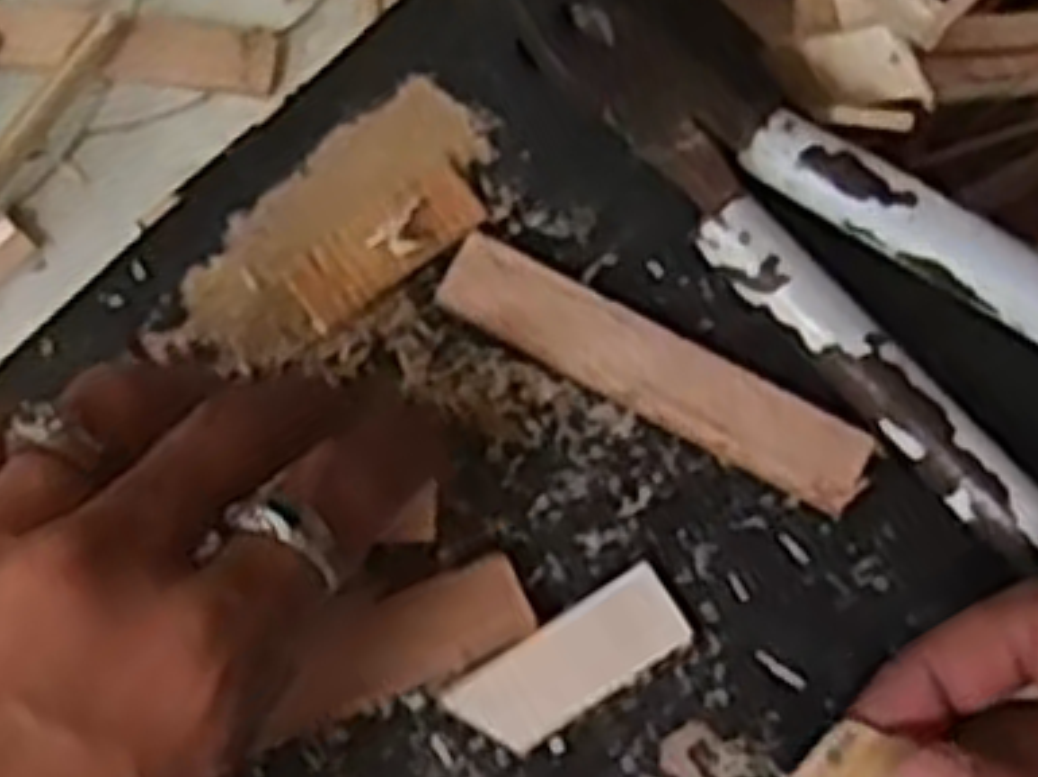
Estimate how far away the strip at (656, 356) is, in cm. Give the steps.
Edges: (447, 267), (865, 485)
Real span ≈ 10.2 cm
Apparent span = √((865 − 447)² + (485 − 267)²) = 471 px
Focal length ≈ 1760 px
Depth = focal length × real span / apparent span = 1760 × 10.2 / 471 = 38.1 cm
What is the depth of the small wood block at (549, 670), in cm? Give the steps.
Edges: (471, 727), (673, 597)
Real span ≈ 5.1 cm
Apparent span = √((673 − 471)² + (727 − 597)²) = 240 px
Depth = focal length × real span / apparent span = 1760 × 5.1 / 240 = 37.4 cm
